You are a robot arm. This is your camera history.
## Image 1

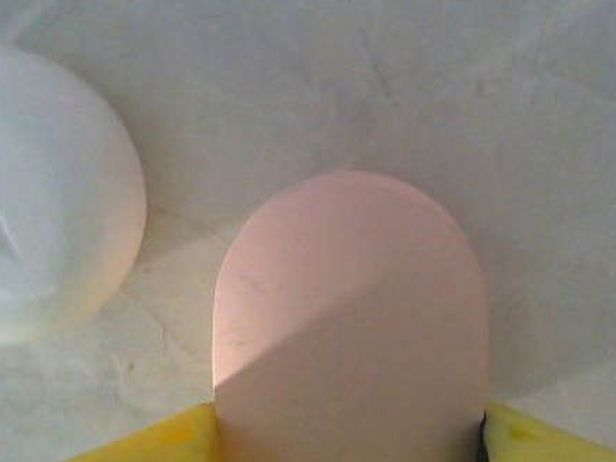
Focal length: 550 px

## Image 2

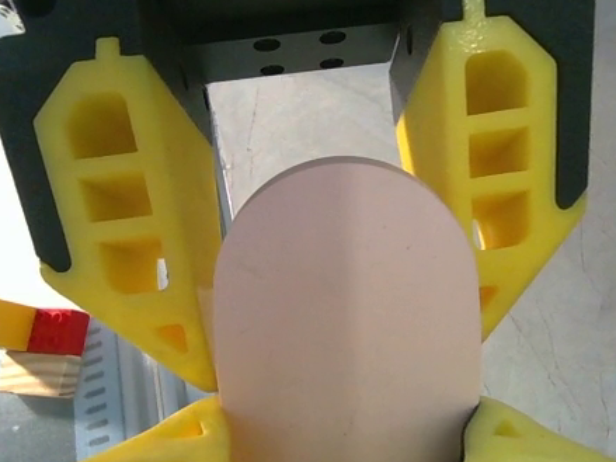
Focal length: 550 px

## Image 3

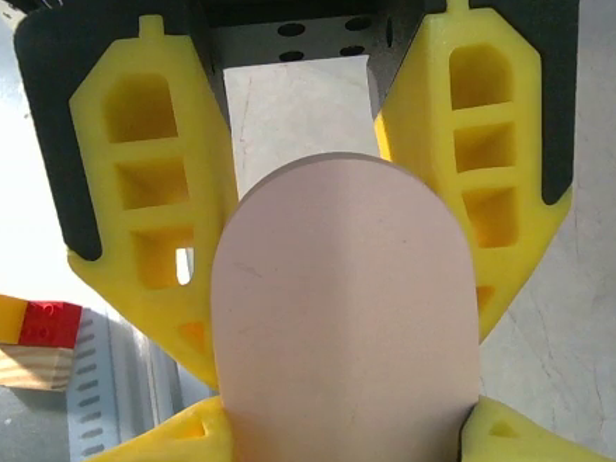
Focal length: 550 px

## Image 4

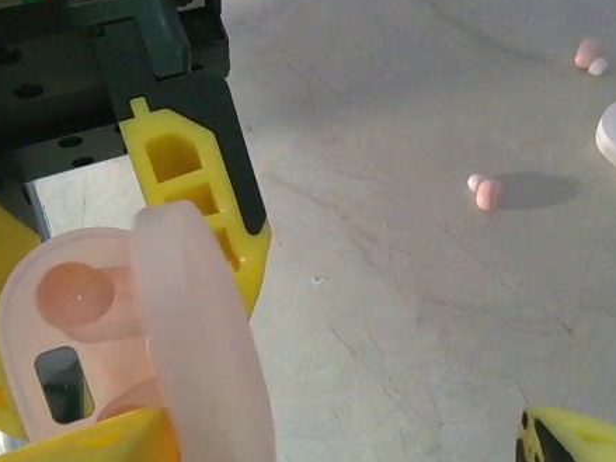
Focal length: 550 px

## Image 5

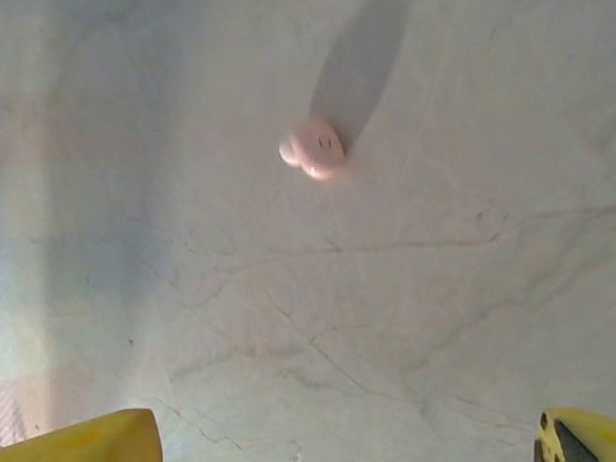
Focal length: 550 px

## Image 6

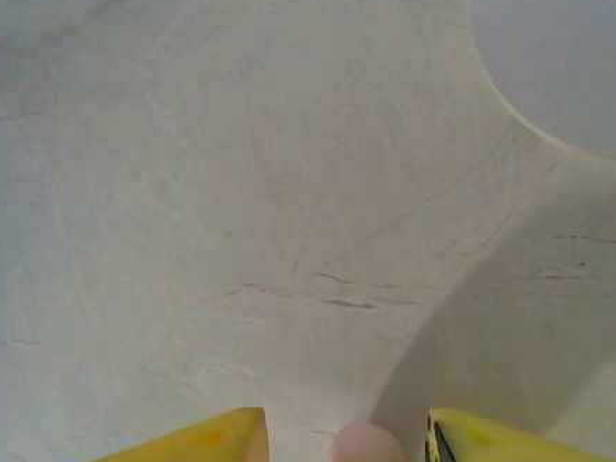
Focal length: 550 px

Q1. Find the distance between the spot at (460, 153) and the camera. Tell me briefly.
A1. Around 3.6 inches.

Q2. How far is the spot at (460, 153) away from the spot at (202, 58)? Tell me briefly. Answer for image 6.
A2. Straight line: 2.2 inches.

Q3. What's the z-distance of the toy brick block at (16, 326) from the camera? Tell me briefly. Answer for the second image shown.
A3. About 15.5 inches.

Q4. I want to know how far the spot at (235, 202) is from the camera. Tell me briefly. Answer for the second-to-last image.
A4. Roughly 9.3 inches.

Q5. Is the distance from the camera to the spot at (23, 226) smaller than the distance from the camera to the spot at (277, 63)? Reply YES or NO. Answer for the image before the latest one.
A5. NO

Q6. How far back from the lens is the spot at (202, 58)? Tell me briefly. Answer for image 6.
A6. Roughly 4.4 inches.

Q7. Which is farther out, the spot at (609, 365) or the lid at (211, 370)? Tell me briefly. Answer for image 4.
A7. The spot at (609, 365) lies farther out.

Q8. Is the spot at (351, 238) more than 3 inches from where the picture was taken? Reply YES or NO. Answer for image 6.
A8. YES

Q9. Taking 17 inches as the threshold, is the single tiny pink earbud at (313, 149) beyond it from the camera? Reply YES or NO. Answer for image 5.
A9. NO

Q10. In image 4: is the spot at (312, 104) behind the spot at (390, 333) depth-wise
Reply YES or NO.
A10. YES

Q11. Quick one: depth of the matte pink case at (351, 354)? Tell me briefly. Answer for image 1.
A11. Depth: 3.2 inches.

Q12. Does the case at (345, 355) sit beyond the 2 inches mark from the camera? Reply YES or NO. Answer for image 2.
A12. YES

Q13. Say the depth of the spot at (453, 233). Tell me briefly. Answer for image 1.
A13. Roughly 3.2 inches from the viewpoint.

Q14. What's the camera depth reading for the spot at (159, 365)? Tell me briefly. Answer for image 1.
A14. 4.4 inches from the camera.

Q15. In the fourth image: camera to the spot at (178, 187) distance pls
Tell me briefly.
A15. That's 4.9 inches.

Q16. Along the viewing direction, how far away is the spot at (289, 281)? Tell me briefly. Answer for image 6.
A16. About 4.3 inches from the camera.

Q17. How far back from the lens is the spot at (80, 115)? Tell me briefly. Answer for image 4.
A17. Around 6.0 inches.

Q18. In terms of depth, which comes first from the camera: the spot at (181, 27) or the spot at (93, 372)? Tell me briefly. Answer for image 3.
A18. Should be the spot at (181, 27).

